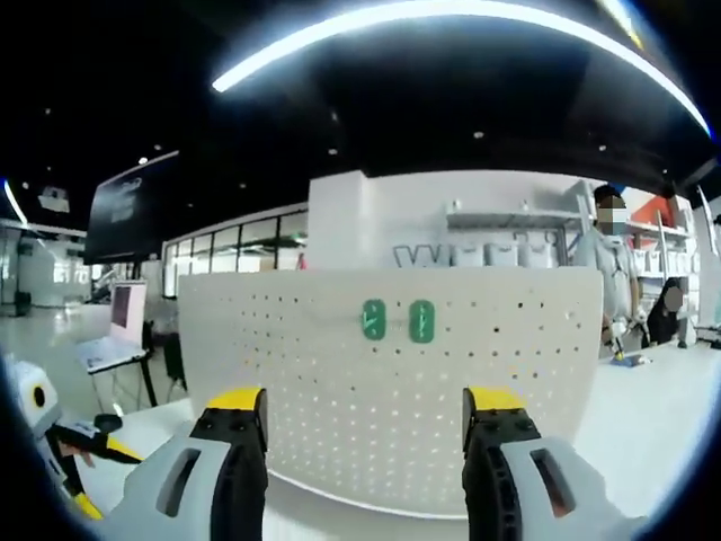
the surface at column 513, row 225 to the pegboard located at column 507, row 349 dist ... 8.2 feet.
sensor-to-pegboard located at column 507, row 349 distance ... 0.7 feet.
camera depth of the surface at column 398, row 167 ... 8.9 feet.
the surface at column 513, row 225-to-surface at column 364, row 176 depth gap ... 2.4 feet.
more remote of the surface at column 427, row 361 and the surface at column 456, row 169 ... The surface at column 456, row 169.
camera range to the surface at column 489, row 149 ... 7.0 feet.
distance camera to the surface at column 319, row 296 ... 0.9 feet.
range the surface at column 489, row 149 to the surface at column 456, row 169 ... 1.8 feet.
